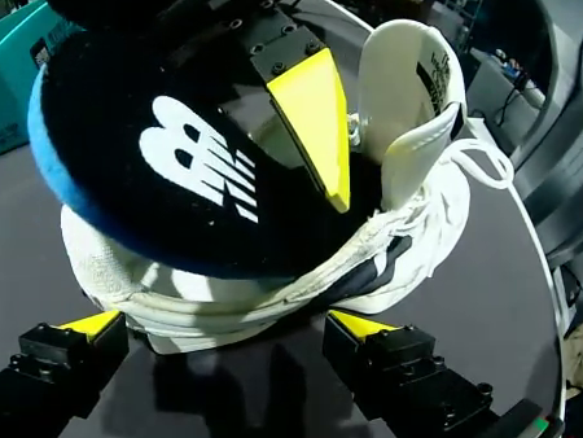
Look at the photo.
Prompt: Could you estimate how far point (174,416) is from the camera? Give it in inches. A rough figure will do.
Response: 5in

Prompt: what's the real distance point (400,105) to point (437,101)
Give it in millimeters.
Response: 25mm

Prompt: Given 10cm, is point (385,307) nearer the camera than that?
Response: nope

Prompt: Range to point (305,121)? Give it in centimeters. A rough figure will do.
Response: 8cm

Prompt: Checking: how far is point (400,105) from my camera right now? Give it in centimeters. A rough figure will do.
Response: 11cm

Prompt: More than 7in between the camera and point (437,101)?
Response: nope

